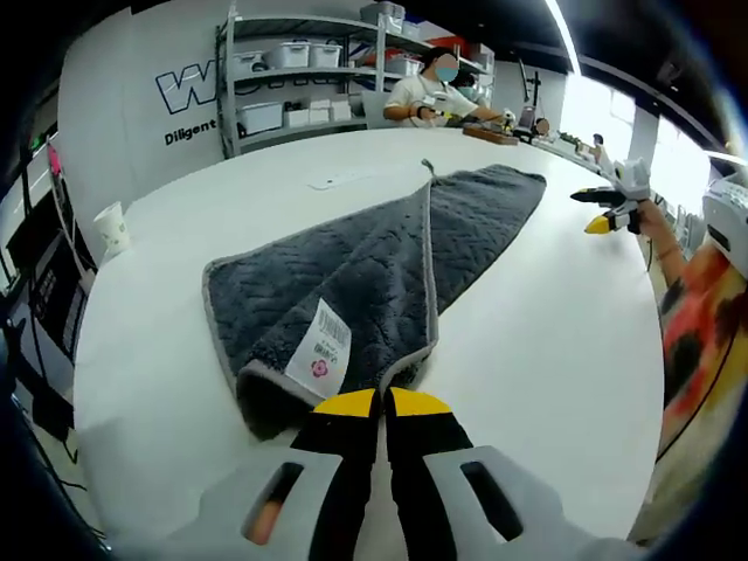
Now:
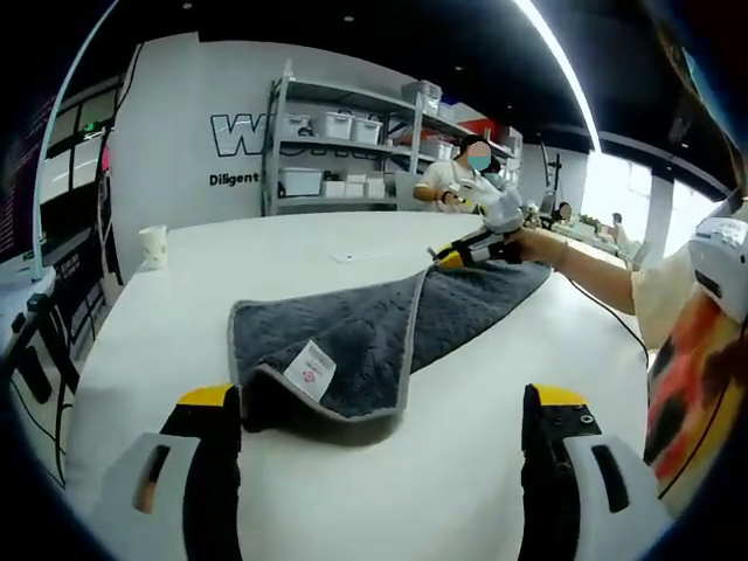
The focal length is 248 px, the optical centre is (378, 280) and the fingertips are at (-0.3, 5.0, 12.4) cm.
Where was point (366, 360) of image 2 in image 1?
[386, 317]
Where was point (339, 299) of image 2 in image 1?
[328, 233]
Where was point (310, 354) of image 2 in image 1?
[320, 330]
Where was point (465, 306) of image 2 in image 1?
[475, 225]
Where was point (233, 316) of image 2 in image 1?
[206, 283]
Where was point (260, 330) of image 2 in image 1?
[242, 293]
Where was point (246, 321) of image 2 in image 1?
[223, 286]
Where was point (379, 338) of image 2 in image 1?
[397, 281]
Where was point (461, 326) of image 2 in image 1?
[478, 250]
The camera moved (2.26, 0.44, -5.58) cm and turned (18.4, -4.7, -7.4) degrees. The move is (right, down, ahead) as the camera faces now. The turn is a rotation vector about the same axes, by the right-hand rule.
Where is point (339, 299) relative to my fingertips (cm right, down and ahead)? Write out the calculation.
In image 1: (328, 233)
Lens distortion: small
Without the rotation = (328, 233) rotated by (-18.4, 4.7, 7.4) degrees = (351, 309)
Parallax in x = 351 - 339 = 12 px
Pixels from centre = 351 - 378 = -27 px
Depth = (focal length · move right - pixels from centre · move ahead) / parallax = (248 · 2.26 - (-27) · (-5.58)) / 12 = (560.48 - 150.66) / 12 = 409.82 / 12 = 34.2 cm
Right of the camera = (x - centre x) · depth / focal length = (339 - 378) · 34.2 / 248 = -5.4 cm
Down from the camera = (y - centre y) · depth / focal length = (299 - 280) · 34.2 / 248 = 2.6 cm
From the fingertips = (right, down, depth) - fingertips = (-5.4, 2.6, 34.2) - (-0.3, 5.0, 12.4) = (-5.1, -2.4, 21.8) cm
Is that point where the fingertips would close? no
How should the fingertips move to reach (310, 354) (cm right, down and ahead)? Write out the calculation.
In image 1: (320, 330)
Lens distortion: too large to triangulate
Estimated depth ≈ 17.7 cm
Right of the camera ≈ -5.1 cm
Down from the camera ≈ 5.6 cm
From the fingertips = (right, down, depth) - fingertips = (-5.1, 5.6, 17.7) - (-0.3, 5.0, 12.4) = (-4.8, 0.6, 5.3) cm
Is that point where the fingertips would close? no
